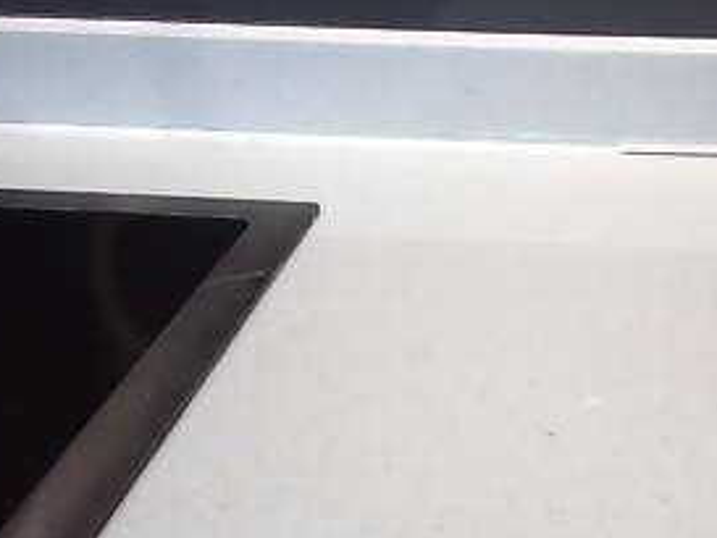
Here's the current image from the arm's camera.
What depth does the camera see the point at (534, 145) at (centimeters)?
63.7 centimeters.
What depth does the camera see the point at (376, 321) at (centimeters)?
43.7 centimeters.
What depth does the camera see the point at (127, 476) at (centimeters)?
34.1 centimeters.
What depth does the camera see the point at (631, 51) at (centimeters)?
61.1 centimeters.
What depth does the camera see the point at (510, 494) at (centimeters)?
32.5 centimeters.
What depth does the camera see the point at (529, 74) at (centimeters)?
62.5 centimeters.
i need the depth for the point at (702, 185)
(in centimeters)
Roughly 56.9 centimeters.
